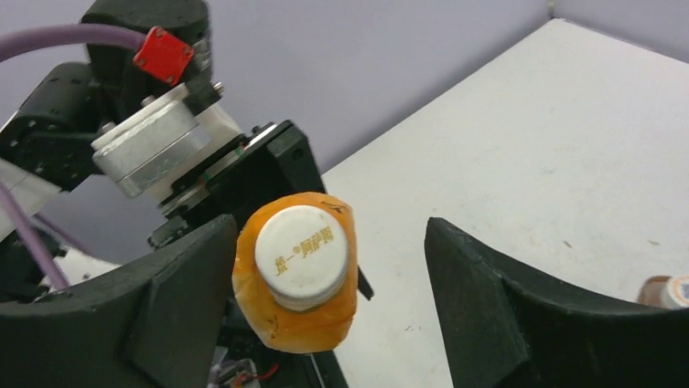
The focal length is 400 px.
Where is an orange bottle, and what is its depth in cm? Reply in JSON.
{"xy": [293, 278], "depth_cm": 14.5}
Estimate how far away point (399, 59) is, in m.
0.732
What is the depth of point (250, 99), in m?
0.663
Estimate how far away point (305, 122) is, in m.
0.731
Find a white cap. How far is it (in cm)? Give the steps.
Pixel: (302, 244)
Edges: (280, 212), (328, 299)
Span in the image = sqrt((328 - 280)^2 + (299 - 212)^2) = 99 px
Real span ≈ 3.8 cm
Distance = focal length * real span / span in the image = 400 * 3.8 / 99 = 15.4 cm
